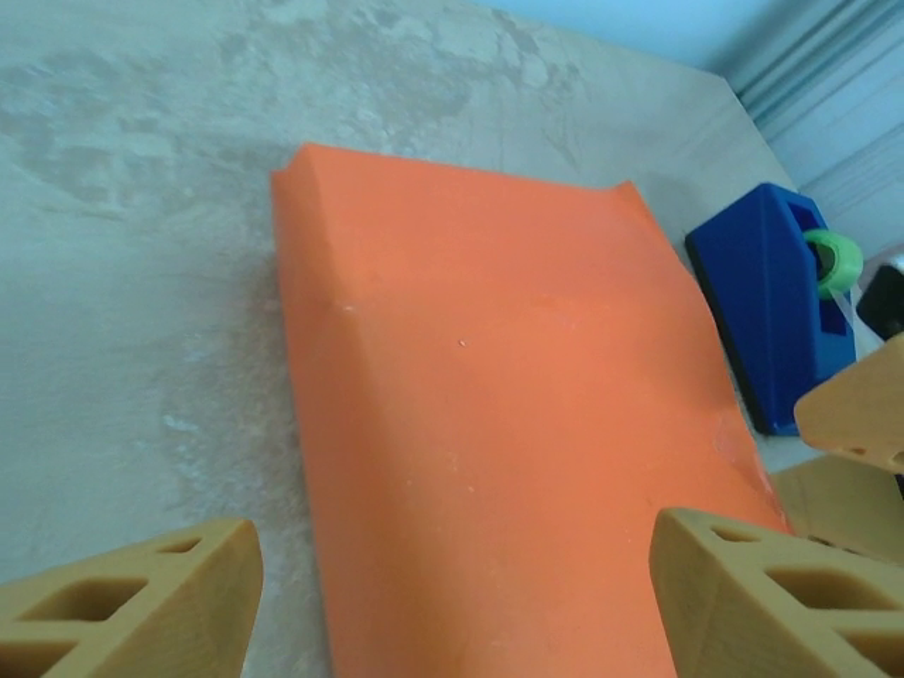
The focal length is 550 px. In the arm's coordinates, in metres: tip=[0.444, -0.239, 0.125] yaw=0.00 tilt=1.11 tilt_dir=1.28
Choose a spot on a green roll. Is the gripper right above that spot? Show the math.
Green roll: at (839, 257)
Spot straight below the gripper: (284, 603)
Offset right in the image ≈ 0.281 m
Offset up in the image ≈ 0.199 m
Image right, in the arm's axes = (cos(yaw), sin(yaw)) = (cos(0.00), sin(0.00)) = (1.000, 0.000)
Image up, in the arm's axes = (-sin(yaw), cos(yaw)) = (0.000, 1.000)
Move = offset right × image right + offset up × image up = 0.281 × (1.000, 0.000) + 0.199 × (0.000, 1.000) = (0.281, 0.199) m
New position = tip + move = (0.444, -0.239) + (0.281, 0.199) = (0.725, -0.040) m
Distance to move = √(0.281² + 0.199²) = 0.344 m
Lined up (within 0.02 m)? 0.344 ≥ 0.02, so no
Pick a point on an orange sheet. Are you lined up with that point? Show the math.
Orange sheet: at (510, 377)
Spot straight below the gripper: (284, 603)
Offset right in the image ≈ 0.036 m
Offset up in the image ≈ 0.055 m
Image right, in the arm's axes = (cos(yaw), sin(yaw)) = (cos(0.00), sin(0.00)) = (1.000, 0.000)
Image up, in the arm's axes = (-sin(yaw), cos(yaw)) = (0.000, 1.000)
Move = offset right × image right + offset up × image up = 0.036 × (1.000, 0.000) + 0.055 × (0.000, 1.000) = (0.036, 0.055) m
New position = tip + move = (0.444, -0.239) + (0.036, 0.055) = (0.480, -0.184) m
Distance to move = √(0.036² + 0.055²) = 0.066 m
Lined up (within 0.02 m)? 0.066 ≥ 0.02, so no
